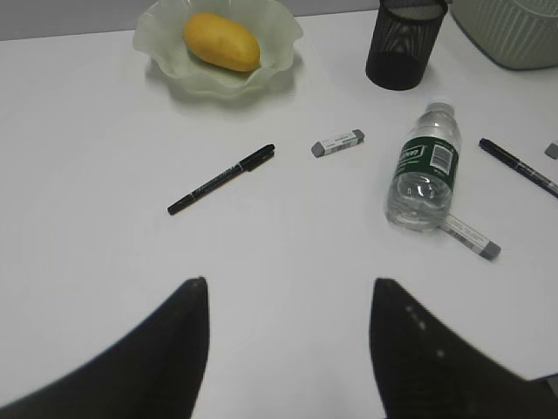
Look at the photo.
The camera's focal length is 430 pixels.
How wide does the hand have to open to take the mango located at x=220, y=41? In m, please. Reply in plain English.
The breadth of the mango located at x=220, y=41 is about 0.060m.
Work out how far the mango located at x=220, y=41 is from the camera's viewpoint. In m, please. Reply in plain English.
The mango located at x=220, y=41 lies at roughly 0.552m from the camera.
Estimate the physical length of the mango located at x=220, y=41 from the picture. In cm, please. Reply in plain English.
The span of the mango located at x=220, y=41 along its longest direction is 11.1cm.
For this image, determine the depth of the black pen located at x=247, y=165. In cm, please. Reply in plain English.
Along the camera's viewing axis, the black pen located at x=247, y=165 is 48.0cm out.
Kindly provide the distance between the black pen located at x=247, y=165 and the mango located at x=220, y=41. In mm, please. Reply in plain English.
In the real scene, the black pen located at x=247, y=165 and the mango located at x=220, y=41 are separated by 183mm, point to point.
